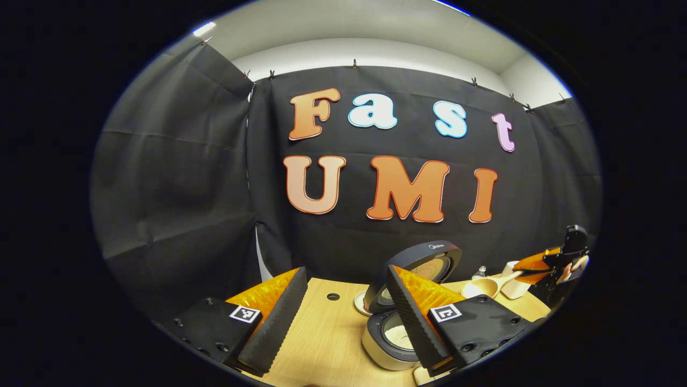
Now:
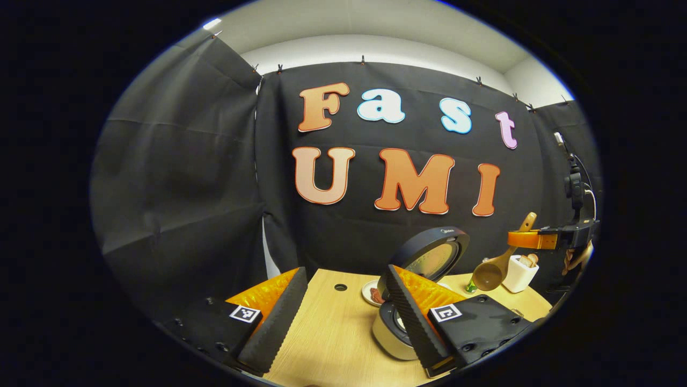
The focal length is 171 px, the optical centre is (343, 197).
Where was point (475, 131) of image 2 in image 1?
[470, 135]
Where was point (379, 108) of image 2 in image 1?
[370, 114]
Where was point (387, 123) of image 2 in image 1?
[378, 129]
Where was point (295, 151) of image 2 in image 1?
[286, 160]
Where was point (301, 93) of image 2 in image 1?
[292, 100]
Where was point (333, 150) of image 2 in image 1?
[324, 159]
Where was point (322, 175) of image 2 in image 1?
[313, 184]
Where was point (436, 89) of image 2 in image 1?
[429, 92]
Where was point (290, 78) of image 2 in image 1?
[281, 84]
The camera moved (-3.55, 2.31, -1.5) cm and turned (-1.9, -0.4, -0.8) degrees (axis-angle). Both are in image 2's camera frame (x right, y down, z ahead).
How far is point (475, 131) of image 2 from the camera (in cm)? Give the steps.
Match in image 1: (470, 135)
Lens distortion: too large to triangulate
Depth by eye ~ 65.0 cm
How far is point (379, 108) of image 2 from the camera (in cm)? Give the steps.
Match in image 1: (370, 114)
Lens distortion: too large to triangulate
Depth by eye ~ 74.4 cm
